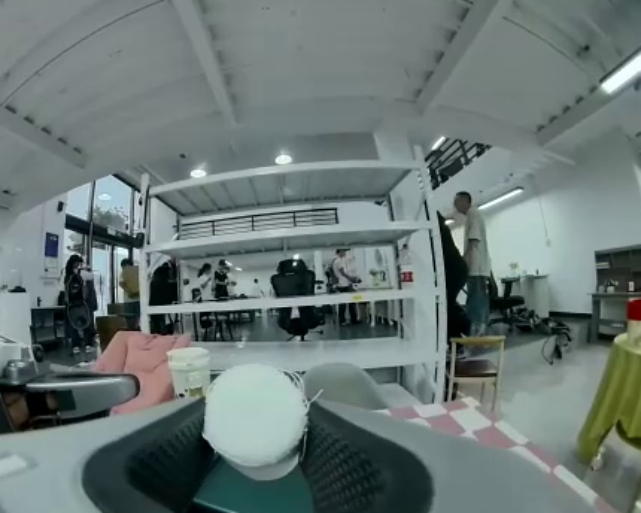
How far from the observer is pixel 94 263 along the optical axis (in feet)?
11.337

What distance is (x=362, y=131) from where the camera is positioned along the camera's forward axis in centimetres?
227.9

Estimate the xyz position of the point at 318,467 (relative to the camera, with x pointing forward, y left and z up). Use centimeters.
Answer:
(6.7, -0.4, -8.1)

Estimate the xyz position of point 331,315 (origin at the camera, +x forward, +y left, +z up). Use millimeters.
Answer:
(4312, -239, -1124)

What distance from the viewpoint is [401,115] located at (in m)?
2.226

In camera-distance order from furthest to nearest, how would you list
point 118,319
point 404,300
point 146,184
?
point 118,319 > point 404,300 > point 146,184

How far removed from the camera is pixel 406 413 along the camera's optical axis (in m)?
0.468

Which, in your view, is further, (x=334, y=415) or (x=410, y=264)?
(x=410, y=264)

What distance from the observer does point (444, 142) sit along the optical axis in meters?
4.473

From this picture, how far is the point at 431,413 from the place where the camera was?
457 mm

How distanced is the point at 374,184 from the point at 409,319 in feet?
3.667

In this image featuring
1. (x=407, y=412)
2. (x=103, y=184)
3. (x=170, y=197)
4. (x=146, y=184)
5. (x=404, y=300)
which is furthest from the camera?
(x=103, y=184)

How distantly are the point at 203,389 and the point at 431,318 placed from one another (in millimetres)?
1868

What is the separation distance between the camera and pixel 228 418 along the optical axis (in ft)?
0.219

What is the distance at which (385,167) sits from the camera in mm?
1548

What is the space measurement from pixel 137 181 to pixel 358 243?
604.6 cm

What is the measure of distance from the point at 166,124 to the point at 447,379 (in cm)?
337.8

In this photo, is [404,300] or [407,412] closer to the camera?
[407,412]

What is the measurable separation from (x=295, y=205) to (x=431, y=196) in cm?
108.7

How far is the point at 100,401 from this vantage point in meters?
0.110

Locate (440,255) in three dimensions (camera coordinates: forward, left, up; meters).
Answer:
(1.444, -0.771, 0.018)

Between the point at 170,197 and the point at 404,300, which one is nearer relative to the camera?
the point at 170,197

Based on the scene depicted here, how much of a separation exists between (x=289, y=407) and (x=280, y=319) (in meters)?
2.445
